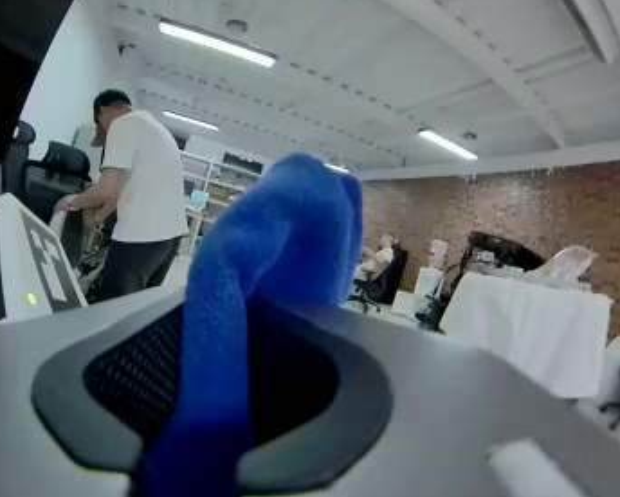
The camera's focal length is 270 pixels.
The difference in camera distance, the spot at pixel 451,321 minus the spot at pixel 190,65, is -2.2 m.
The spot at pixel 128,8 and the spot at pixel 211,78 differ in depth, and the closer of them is the spot at pixel 128,8.
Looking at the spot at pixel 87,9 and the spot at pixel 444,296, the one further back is the spot at pixel 444,296.
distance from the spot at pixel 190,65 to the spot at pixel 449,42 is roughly 3.3 m
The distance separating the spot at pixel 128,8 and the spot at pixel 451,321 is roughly 3.7 m.
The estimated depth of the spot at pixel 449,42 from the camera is 1.8 m.
